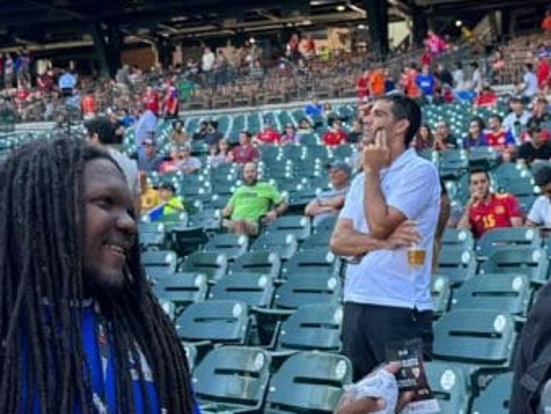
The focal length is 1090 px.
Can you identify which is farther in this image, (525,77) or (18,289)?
(525,77)

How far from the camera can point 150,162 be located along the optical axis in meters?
16.7

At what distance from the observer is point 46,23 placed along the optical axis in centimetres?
3650

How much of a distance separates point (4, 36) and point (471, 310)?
115 ft

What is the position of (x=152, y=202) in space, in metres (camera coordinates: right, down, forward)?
(-1.37, -0.04, 12.44)

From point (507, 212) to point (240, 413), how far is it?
427 centimetres

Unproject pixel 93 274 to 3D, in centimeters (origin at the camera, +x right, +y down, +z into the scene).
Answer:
(-34, 13, 211)

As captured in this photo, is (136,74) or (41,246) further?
(136,74)

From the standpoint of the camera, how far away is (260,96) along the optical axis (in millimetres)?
26013

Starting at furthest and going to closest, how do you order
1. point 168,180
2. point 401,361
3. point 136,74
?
point 136,74 → point 168,180 → point 401,361

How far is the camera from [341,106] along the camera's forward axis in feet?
75.1

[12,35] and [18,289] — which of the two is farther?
[12,35]

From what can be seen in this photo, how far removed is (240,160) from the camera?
627 inches

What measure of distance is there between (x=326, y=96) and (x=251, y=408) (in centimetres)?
2029

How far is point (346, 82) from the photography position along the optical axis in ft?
82.4

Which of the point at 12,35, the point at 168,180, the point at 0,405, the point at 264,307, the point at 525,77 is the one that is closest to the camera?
the point at 0,405

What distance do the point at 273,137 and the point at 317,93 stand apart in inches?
266

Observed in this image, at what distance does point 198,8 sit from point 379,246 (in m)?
30.2

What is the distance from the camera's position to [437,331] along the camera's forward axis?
5.58 meters

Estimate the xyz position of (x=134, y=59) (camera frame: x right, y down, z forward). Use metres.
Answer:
(-5.02, -5.29, 40.01)

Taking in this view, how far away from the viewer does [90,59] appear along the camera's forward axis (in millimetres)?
39087

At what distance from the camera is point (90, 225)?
83.3 inches

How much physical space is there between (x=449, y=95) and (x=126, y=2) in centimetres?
1589
